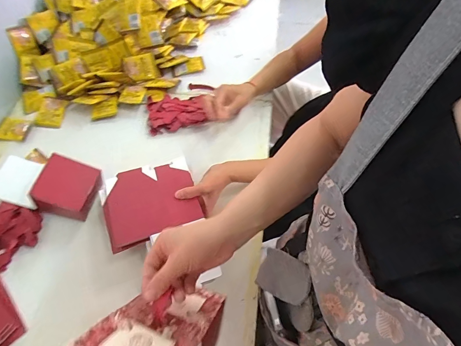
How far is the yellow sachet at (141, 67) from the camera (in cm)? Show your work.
Edge pixels: (123, 71), (156, 63)
True span: about 9.4 cm
Apparent span = sqrt((156 - 123)^2 + (71 - 63)^2) = 34 px
Focal length: about 310 px
Depth = focal length * true span / apparent span = 310 * 9.4 / 34 = 85.7 cm
